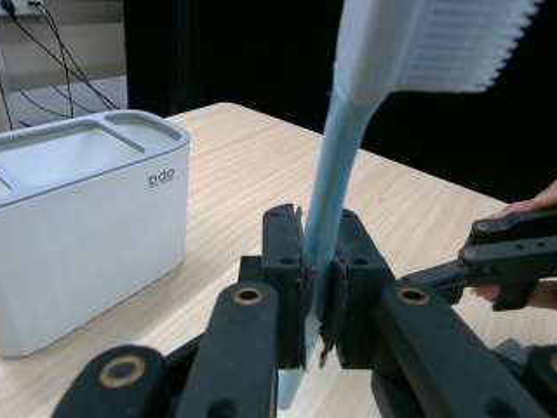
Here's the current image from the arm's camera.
> By how much does the camera's distance to the surface at (33, 61) exceed its distance to the surface at (317, 63), in m?
About 0.305 meters
> Camera distance of the surface at (333, 124), in m?
About 0.067 meters
> Give me the depth of the surface at (274, 161). Measure in m.
About 0.494 meters
